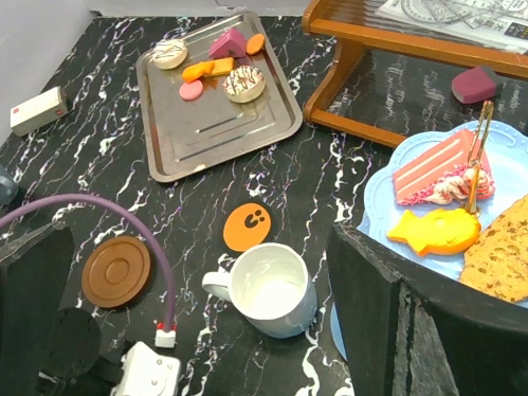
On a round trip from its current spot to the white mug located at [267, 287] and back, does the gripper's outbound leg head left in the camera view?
No

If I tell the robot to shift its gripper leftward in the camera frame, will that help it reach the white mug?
No

